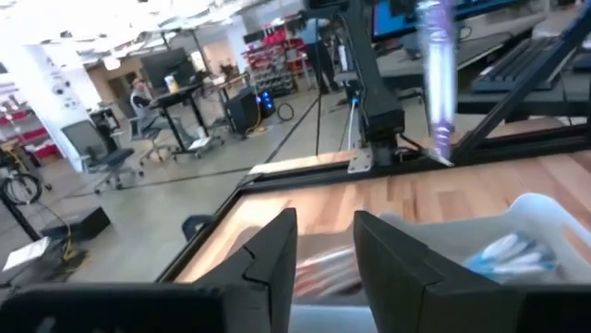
Q: Depth to point [324, 190], please. In feet, please. A rough figure will do. Tell me briefly.
A: It's roughly 2 feet from the lens.
Q: Which is more close to camera, point [398, 108] or the held toothbrush at [436, 68]? Tell me briefly.
A: Should be the held toothbrush at [436, 68].
Q: Calculate the distance from the held toothbrush at [436, 68] to point [173, 225]. In feet, please. A rough figure will do. Tell me briefly.
A: My estimate is 9 feet.
Q: Need depth of point [173, 225] from the camera. In feet, please. A rough figure will do. Tell me briefly.
A: That's 9 feet.
